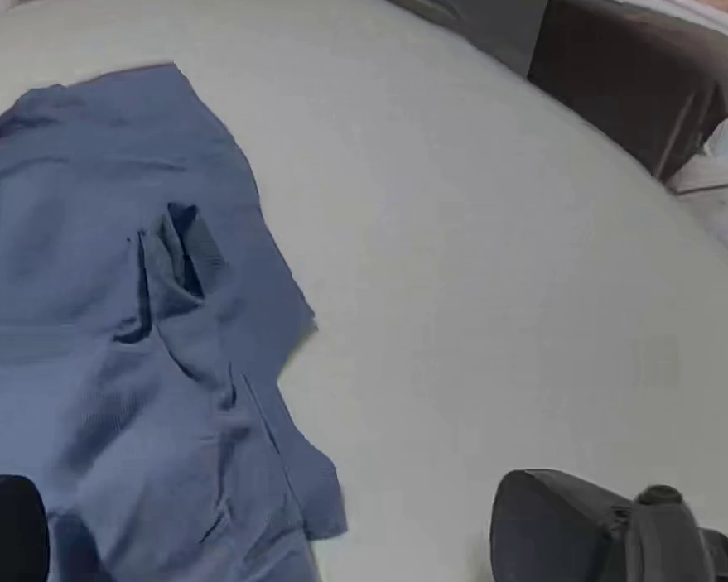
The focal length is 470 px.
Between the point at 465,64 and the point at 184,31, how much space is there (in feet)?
1.21

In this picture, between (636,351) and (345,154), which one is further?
(345,154)

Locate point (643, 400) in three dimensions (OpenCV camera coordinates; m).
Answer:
(0.140, 0.055, 0.207)

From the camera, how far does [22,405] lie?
15.5cm

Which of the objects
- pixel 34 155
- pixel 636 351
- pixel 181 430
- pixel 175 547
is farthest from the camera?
pixel 34 155

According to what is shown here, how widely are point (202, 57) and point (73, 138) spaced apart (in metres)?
0.23

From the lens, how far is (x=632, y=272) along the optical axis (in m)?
0.27

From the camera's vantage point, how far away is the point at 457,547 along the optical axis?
0.502ft

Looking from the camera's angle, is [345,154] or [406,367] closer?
[406,367]

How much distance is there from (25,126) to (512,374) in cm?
38.6

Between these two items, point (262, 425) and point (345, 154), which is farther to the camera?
point (345, 154)

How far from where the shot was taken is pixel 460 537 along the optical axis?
15.6 centimetres

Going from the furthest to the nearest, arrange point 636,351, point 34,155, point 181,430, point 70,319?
1. point 34,155
2. point 636,351
3. point 70,319
4. point 181,430

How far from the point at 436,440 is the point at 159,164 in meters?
0.23

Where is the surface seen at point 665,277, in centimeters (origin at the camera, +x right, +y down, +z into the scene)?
(20.1, -0.5, 27.6)

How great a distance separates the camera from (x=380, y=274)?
24.4cm

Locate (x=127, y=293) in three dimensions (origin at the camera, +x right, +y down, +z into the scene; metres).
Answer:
(-0.109, 0.002, 0.200)

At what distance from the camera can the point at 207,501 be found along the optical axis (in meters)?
0.14

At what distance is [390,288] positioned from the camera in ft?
0.78

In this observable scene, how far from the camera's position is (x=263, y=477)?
156 mm

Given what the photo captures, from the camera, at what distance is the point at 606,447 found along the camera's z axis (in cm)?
18.7

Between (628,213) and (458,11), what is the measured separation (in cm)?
201.1

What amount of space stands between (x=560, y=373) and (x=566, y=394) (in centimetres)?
1.1
